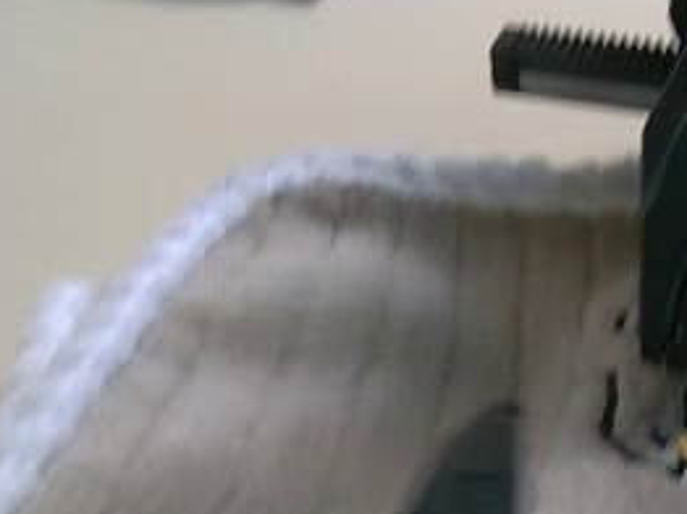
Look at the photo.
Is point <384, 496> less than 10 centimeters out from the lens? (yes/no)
No
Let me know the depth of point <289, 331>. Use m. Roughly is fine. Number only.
0.22
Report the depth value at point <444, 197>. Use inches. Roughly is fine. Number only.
10
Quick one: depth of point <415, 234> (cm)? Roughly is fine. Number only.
24
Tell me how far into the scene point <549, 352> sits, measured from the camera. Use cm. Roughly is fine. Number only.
21
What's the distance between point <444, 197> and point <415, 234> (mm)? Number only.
13
